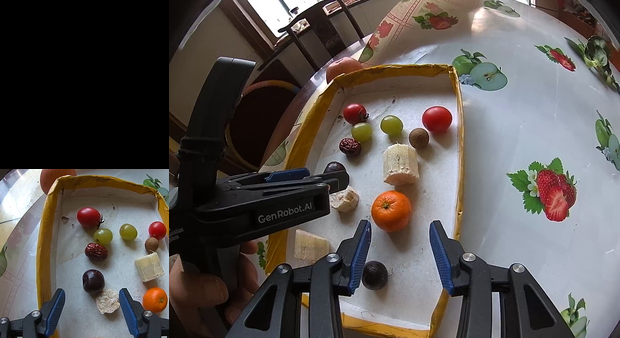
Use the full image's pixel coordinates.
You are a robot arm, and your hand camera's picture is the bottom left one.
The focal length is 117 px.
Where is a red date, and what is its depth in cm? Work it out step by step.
Location: (96, 251)
Edges: (85, 248), (107, 254)
Apparent size = √((107 - 85)² + (254 - 248)²) = 23 px
Physical size ≈ 3.0 cm
Distance from the camera = focal length · physical size / apparent size = 117 · 3.0 / 23 = 15.3 cm
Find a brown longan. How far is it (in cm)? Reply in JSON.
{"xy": [151, 244], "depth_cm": 15.2}
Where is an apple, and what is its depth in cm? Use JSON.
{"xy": [57, 176], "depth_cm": 14.5}
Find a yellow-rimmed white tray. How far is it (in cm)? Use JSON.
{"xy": [44, 230], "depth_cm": 11.6}
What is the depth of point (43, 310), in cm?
7.7
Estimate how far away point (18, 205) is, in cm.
22.2
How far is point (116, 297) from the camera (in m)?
0.13
